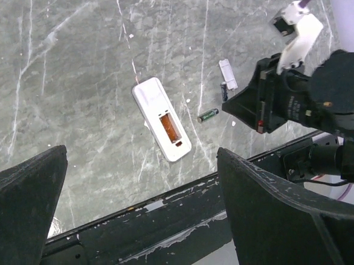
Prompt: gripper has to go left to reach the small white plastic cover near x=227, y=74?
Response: no

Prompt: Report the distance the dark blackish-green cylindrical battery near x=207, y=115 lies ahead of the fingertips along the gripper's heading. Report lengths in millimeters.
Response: roughly 211 mm

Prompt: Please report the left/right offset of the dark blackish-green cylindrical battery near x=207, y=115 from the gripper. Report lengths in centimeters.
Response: right: 10.1 cm

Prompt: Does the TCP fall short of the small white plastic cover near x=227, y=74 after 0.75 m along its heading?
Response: no

